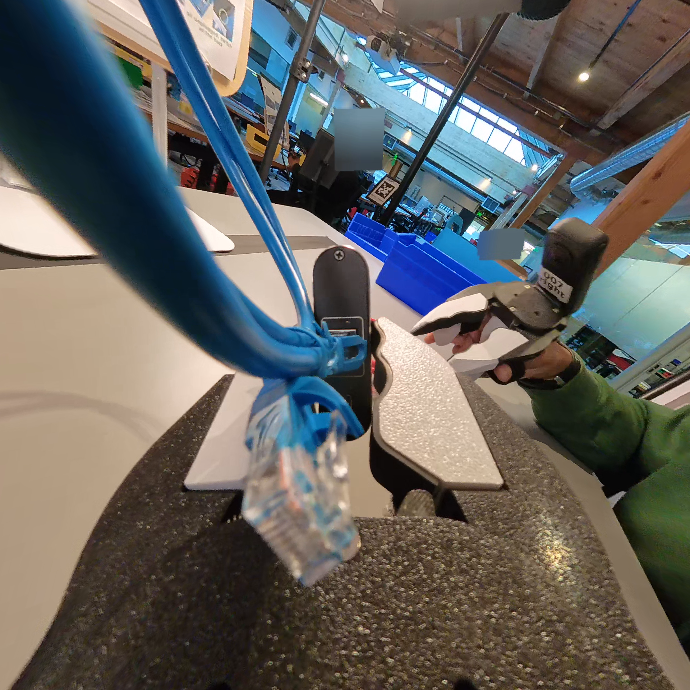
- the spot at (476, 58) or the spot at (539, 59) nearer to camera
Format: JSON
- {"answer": "spot at (476, 58)"}
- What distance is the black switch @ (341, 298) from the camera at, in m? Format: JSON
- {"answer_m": 0.12}
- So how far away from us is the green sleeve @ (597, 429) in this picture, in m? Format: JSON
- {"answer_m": 0.39}
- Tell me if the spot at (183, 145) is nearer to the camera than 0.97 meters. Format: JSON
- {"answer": false}
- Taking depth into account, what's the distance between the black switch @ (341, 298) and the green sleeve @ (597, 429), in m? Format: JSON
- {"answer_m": 0.46}
